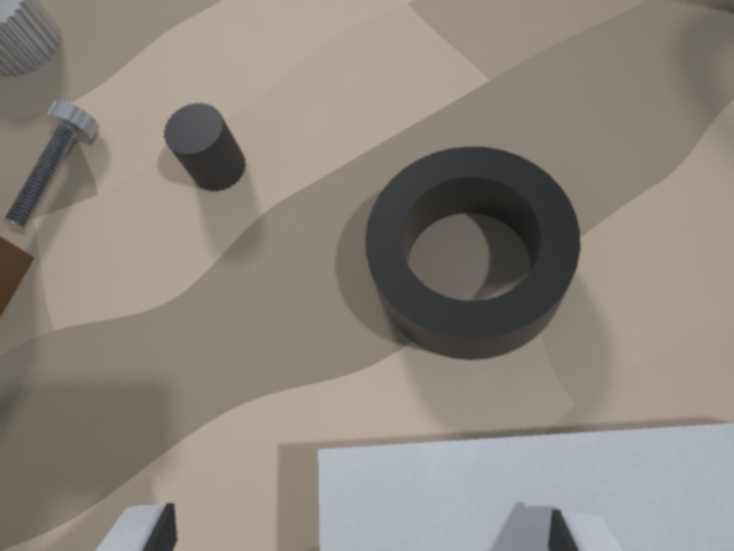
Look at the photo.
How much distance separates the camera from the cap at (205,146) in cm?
Seen from the camera, the cap at (205,146) lies at a depth of 15.9 cm.
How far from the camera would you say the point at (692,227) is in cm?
The point at (692,227) has a depth from the camera of 15.4 cm.
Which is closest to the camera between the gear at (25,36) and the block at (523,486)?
Of the gear at (25,36) and the block at (523,486), the one in front from the camera's view is the block.
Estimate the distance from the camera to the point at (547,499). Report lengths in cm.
The estimated depth of the point at (547,499) from the camera is 10.9 cm.
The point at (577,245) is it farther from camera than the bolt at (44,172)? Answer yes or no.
No.
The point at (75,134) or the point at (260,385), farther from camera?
From the camera's viewpoint, the farther of the point at (75,134) and the point at (260,385) is the point at (75,134).
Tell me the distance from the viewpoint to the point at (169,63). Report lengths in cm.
Along the camera's viewing axis, the point at (169,63) is 19.9 cm out.
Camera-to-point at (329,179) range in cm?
As far as I can tell, the point at (329,179) is 17.3 cm from the camera.
